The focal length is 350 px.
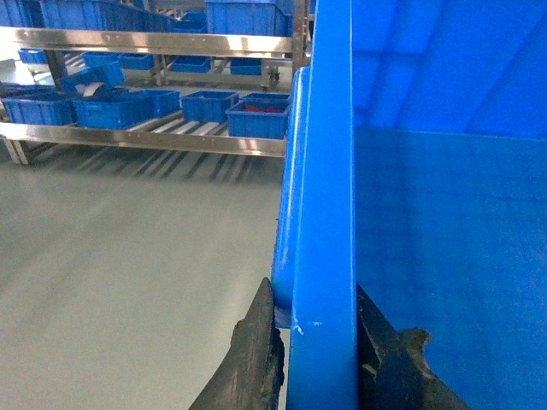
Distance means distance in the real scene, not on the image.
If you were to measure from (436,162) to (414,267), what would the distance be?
100mm

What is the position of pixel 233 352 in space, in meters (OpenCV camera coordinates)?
(-0.010, 0.028, 0.070)

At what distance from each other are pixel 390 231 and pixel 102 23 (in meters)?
1.865

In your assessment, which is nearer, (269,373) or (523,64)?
(269,373)

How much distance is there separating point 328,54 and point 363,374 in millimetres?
103

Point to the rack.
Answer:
[154, 42]

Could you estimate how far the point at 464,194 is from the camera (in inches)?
11.25

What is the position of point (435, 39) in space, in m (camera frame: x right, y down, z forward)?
(0.100, -0.113, 0.224)

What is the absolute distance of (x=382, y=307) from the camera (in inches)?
9.20

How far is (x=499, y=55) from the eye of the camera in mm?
227

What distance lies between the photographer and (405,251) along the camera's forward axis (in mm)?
255

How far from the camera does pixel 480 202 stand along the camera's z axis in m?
0.282

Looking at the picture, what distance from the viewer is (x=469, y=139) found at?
298 mm

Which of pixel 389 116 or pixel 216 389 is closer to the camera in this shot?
pixel 216 389

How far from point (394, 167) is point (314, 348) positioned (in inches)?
9.60

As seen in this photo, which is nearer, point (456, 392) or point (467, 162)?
point (456, 392)

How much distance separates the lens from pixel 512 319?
23.4 centimetres

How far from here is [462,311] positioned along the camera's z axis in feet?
0.775
